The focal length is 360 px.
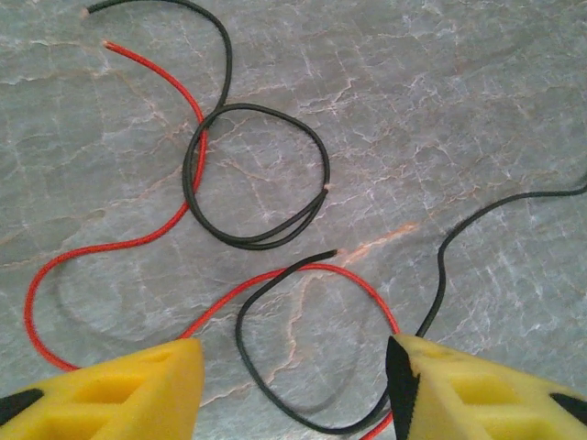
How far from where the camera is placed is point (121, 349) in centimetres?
17.6

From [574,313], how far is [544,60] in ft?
0.566

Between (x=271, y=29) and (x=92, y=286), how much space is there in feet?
0.581

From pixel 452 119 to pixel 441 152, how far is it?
0.98 inches

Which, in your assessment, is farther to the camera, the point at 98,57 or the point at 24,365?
the point at 98,57

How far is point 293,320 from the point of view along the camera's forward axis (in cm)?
19.2

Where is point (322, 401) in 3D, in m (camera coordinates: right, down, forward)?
(0.017, 0.094, 0.188)

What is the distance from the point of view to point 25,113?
0.186 metres

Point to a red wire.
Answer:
(120, 245)

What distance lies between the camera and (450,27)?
0.793 ft

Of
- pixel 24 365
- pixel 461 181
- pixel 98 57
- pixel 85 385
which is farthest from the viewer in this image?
pixel 461 181

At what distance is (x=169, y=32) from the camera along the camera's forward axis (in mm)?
207

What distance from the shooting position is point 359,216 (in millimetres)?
208

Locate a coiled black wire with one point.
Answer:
[266,240]

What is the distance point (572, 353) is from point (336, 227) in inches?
6.51

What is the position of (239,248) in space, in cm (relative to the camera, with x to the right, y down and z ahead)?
(-2.6, 1.5, 19.4)

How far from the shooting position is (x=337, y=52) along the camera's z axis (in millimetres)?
223

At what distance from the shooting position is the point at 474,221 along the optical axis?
22.1cm

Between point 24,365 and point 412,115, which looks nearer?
point 24,365
